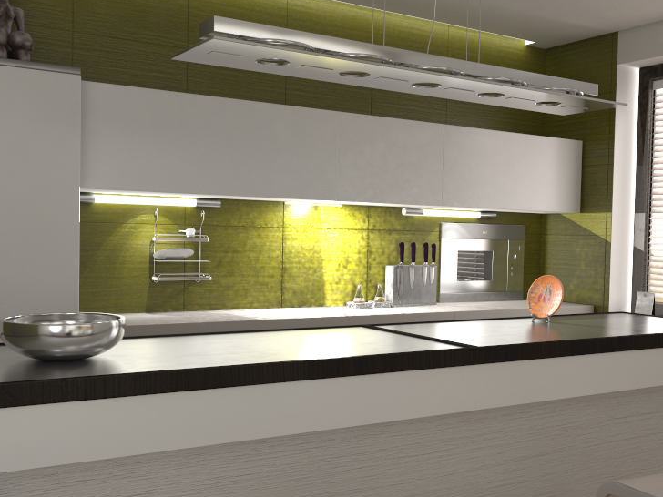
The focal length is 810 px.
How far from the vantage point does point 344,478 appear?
2.47 metres

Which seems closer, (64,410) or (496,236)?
(64,410)

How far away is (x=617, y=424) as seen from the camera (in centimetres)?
311

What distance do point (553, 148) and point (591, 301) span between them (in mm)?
934

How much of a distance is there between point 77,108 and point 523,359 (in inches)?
75.4

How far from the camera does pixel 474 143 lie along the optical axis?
434cm

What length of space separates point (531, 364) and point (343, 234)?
190cm

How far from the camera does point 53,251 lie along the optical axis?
313 cm

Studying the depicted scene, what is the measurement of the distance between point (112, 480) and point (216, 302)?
6.22ft

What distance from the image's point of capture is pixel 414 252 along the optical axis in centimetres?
438

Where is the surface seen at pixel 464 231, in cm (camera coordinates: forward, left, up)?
(474, -78, 10)

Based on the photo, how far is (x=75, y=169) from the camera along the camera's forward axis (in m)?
3.16

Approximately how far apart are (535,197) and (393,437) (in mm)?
2422

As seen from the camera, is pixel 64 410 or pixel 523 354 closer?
pixel 64 410

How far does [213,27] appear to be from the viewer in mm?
2301

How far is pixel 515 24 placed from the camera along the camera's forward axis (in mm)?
4489

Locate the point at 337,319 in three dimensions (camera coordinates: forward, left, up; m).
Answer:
(3.78, -0.03, -0.34)

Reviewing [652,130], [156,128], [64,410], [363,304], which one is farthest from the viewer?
[652,130]

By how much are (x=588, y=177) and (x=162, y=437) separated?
351 centimetres

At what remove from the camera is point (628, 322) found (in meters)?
3.31

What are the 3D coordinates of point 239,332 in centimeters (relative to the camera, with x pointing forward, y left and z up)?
(275, 31, -29)

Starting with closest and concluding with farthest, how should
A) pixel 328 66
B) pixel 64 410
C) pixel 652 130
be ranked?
pixel 64 410
pixel 328 66
pixel 652 130
